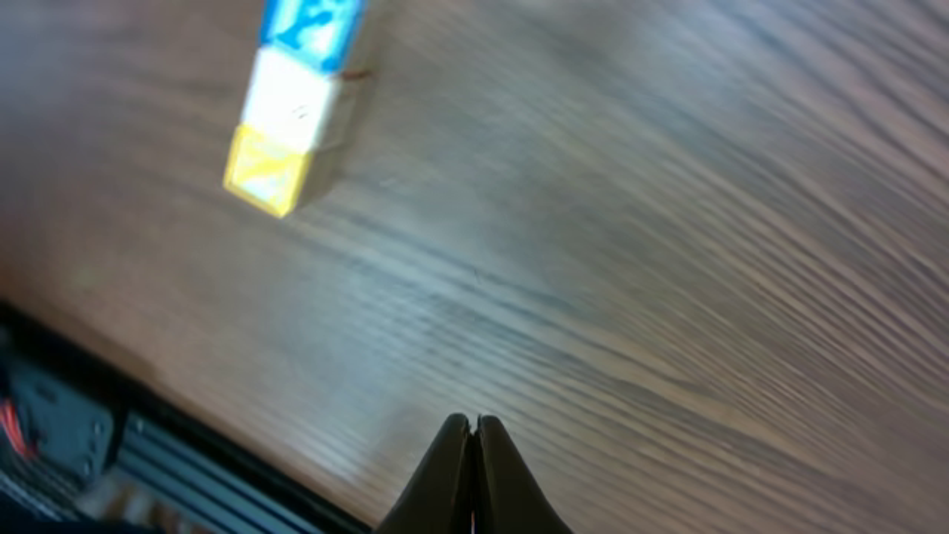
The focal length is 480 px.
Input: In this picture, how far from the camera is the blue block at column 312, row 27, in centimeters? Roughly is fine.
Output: 17 centimeters.
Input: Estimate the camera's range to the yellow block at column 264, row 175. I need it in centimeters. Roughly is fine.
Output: 19 centimeters.
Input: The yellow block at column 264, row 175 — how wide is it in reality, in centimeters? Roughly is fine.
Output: 3 centimeters.
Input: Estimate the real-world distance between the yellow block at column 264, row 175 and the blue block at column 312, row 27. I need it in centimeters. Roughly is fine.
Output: 6 centimeters.
